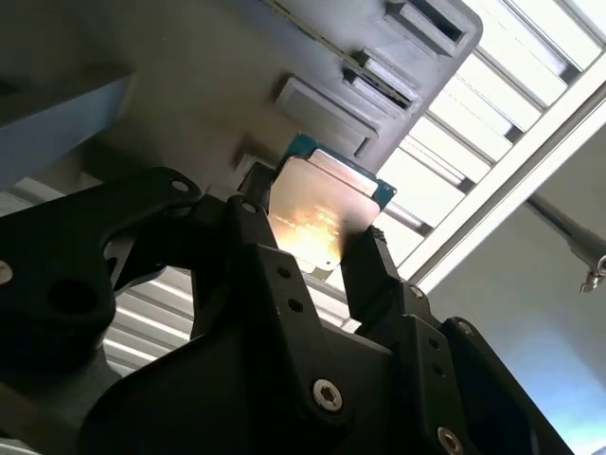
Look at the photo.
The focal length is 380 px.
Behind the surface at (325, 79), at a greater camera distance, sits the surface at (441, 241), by sixty-four millimetres.
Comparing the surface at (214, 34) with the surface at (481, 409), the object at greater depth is the surface at (214, 34).
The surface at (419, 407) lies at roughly seventy millimetres from the camera.
